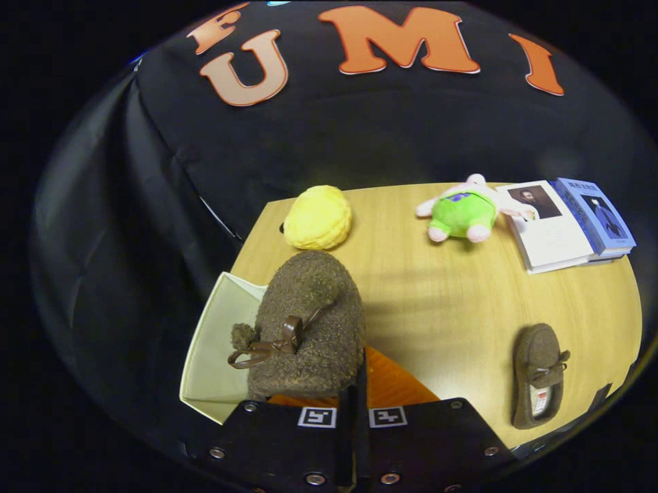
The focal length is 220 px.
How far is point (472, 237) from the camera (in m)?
0.349
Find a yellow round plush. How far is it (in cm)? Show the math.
Position in the image: (317, 218)
Endpoints: (285, 216), (352, 218)
Size in the image = sqrt((352 - 285)^2 + (218 - 216)^2) = 67 px
Real size ≈ 14.4 cm
Distance from the camera = focal length * real size / size in the image = 220 * 14.4 / 67 = 47.3 cm
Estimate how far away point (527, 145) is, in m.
0.428
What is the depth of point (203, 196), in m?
0.767
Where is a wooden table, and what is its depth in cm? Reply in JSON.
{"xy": [458, 302], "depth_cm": 36.3}
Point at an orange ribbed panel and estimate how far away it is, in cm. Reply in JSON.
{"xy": [393, 384], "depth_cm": 9.0}
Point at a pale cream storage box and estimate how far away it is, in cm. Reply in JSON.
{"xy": [211, 356], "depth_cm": 24.8}
